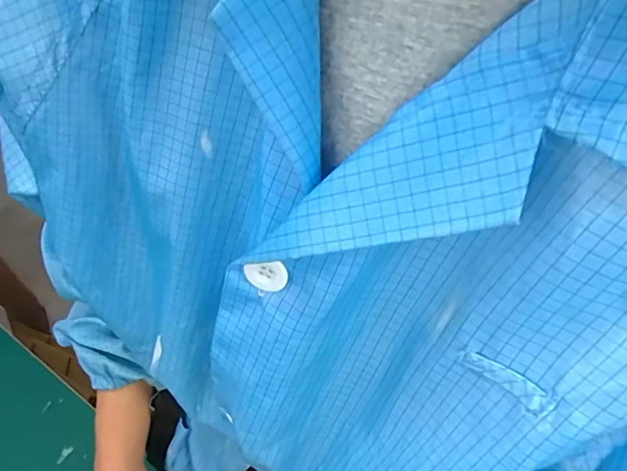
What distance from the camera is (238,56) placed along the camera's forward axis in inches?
7.28

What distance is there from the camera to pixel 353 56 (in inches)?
7.99

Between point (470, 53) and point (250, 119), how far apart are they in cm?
9.6

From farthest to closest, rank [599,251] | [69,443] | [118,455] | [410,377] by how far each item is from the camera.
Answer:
[69,443] > [118,455] > [410,377] > [599,251]

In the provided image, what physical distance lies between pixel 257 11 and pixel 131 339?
23.9cm

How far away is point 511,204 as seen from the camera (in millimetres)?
183

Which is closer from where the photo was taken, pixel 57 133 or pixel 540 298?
pixel 540 298

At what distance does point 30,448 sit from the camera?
58.7 cm

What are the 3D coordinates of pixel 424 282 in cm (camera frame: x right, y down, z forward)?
(4.5, 2.2, 24.5)

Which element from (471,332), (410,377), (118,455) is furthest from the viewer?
(118,455)

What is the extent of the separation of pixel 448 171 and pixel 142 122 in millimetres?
137

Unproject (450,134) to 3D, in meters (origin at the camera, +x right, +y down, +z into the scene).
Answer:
(0.040, -0.030, 0.185)

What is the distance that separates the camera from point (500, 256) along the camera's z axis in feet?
0.704

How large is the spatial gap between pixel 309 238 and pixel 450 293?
0.070 meters

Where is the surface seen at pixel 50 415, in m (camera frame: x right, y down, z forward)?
(-0.337, 0.231, 0.622)

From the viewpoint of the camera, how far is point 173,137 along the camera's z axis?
0.247 metres

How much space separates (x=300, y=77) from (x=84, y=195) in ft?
0.456

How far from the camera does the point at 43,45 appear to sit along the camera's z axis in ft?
0.737

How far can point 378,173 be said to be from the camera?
0.623ft

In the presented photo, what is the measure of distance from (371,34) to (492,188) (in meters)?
0.066

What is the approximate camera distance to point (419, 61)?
192 mm

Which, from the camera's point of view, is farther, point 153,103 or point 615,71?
point 153,103

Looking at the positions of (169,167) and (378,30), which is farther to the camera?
(169,167)
